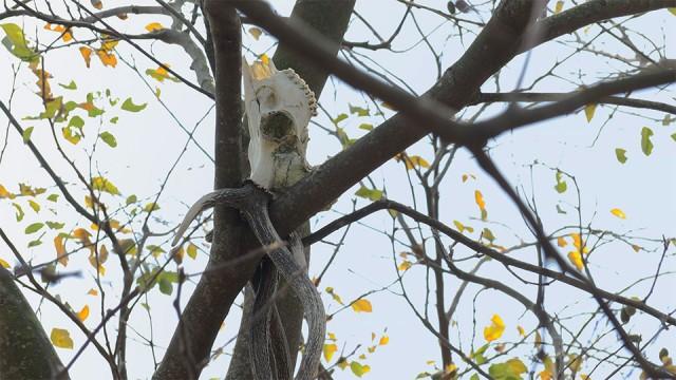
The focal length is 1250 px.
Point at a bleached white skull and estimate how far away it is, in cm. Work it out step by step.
Pixel: (277, 122)
Opposite edges: (270, 60), (282, 187)
Size in pixels = sqrt((282 - 270)^2 + (187 - 60)^2) = 128 px
Physical size ≈ 21.0 cm
Distance = focal length * physical size / size in pixels = 1250 * 21.0 / 128 = 205.1 cm
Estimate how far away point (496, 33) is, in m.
1.75
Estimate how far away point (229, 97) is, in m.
1.86
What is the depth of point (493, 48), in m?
1.80
